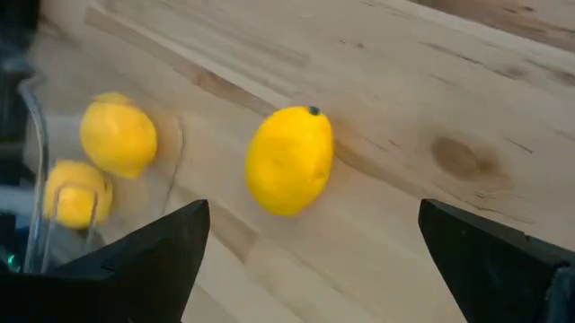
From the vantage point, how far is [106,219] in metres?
0.314

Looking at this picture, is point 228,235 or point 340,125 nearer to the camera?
point 340,125

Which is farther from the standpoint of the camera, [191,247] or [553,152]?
[553,152]

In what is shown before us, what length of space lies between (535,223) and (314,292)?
139 millimetres

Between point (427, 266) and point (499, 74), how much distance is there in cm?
11.3

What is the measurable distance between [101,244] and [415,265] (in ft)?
1.072

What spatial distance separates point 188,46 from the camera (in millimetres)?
235

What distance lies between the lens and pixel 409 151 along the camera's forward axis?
6.70 inches

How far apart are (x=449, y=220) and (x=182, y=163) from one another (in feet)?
0.721

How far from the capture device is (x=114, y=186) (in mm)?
303

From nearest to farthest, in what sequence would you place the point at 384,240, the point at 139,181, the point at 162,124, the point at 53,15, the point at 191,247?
the point at 191,247 → the point at 384,240 → the point at 162,124 → the point at 139,181 → the point at 53,15

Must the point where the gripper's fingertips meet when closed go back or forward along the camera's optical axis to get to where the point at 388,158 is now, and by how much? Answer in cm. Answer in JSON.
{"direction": "forward", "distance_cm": 6.7}

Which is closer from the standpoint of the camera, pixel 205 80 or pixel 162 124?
pixel 205 80

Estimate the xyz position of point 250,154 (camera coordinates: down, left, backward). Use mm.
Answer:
(-5, 24, -168)

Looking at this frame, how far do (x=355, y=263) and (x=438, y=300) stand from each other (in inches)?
2.06

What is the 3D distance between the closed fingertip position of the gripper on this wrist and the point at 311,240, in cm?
10.4

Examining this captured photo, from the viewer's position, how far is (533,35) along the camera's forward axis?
5.46 inches

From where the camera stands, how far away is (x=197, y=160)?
0.246 meters

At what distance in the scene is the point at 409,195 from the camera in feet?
0.568

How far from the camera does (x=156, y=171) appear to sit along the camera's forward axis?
269 millimetres

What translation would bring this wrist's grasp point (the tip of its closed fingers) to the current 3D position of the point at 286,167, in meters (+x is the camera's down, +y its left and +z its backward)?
(-0.016, 0.014, -0.050)

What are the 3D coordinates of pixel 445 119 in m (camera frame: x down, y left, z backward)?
(-0.024, -0.084, -0.160)

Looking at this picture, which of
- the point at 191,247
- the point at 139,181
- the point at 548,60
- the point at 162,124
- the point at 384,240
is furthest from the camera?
the point at 139,181

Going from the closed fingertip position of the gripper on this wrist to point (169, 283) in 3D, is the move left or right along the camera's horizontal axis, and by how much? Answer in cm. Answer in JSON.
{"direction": "left", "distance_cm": 4.4}

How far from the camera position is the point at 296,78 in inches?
7.74

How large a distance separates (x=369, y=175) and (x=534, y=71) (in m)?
0.096

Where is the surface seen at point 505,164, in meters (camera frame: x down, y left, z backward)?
(0.001, -0.110, -0.150)
